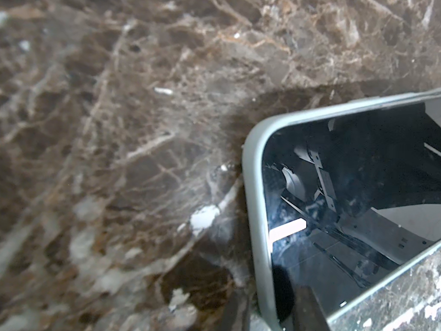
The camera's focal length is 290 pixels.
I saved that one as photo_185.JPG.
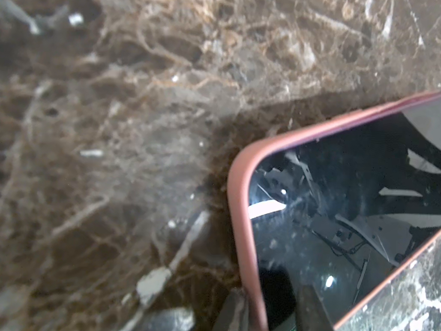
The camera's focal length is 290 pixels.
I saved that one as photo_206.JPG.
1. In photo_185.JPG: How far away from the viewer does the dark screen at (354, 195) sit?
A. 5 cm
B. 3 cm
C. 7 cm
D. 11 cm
D.
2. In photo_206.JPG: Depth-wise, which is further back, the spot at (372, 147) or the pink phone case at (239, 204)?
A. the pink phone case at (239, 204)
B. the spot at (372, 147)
B.
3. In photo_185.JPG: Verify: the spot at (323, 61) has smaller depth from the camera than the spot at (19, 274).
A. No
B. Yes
A.
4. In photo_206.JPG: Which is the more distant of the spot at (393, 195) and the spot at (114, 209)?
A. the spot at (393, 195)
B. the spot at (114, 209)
A.
